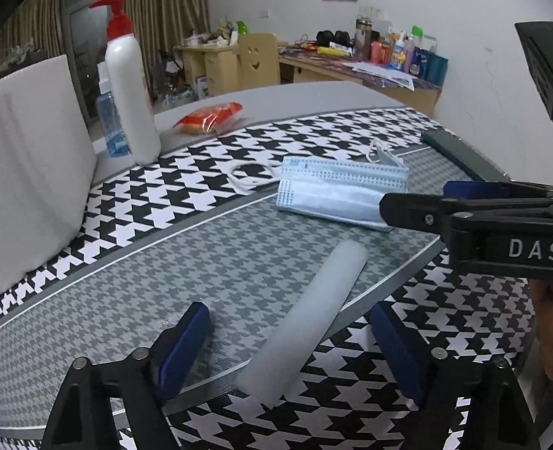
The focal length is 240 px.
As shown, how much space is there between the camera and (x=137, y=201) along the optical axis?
0.189m

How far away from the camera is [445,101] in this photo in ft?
2.458

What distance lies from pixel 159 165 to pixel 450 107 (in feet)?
3.641

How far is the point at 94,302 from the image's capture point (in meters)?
0.123

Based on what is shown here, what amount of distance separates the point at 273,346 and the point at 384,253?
9.6 cm

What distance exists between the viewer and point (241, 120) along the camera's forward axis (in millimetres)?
291

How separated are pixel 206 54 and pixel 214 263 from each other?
6.375 ft

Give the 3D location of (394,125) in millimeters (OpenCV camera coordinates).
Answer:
(173, -151, 304)

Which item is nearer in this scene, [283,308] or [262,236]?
[283,308]

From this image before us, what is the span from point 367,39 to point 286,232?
1129 millimetres

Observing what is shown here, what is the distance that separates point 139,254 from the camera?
151mm

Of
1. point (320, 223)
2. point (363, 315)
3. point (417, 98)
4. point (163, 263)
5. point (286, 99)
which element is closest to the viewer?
point (363, 315)

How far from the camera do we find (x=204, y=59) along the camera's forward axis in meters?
1.857

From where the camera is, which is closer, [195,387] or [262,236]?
[195,387]

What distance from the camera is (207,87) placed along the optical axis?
80.08 inches

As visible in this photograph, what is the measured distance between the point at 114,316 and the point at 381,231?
0.194 metres

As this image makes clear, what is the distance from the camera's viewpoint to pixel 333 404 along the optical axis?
9.0cm

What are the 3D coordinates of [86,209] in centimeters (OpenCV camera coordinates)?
(-19.3, -1.9, 18.5)

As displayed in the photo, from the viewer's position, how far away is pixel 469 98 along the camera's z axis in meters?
0.641

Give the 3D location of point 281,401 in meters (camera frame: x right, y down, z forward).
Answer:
(0.001, 0.084, 0.092)

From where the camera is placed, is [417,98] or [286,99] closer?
[286,99]

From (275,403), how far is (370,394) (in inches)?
1.91

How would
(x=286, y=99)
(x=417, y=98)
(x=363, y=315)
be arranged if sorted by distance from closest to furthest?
(x=363, y=315) → (x=286, y=99) → (x=417, y=98)
